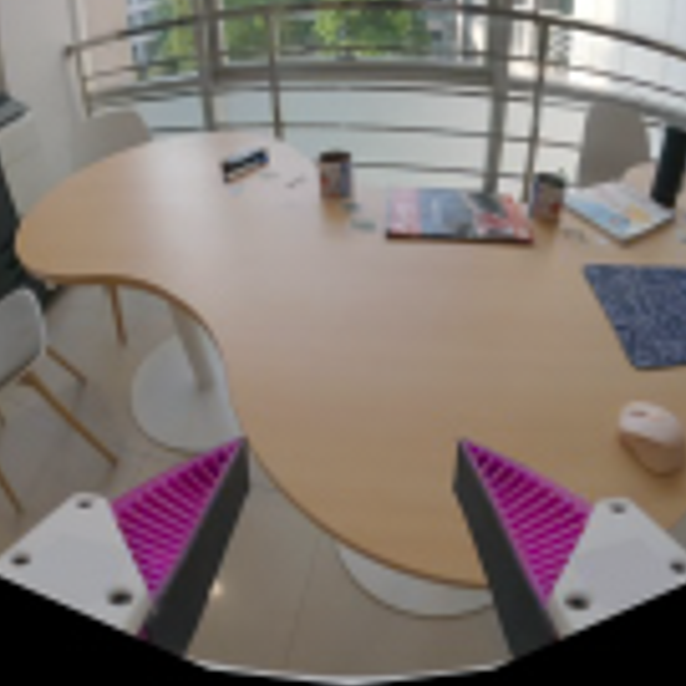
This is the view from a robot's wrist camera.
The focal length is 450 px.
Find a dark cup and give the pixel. (337,175)
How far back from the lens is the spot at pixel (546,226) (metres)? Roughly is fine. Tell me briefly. Around 0.79 m.
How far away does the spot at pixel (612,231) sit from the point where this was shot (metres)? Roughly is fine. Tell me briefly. Approximately 0.75 m.
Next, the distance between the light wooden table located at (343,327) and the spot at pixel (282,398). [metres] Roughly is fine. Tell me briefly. It comes to 0.14 m.
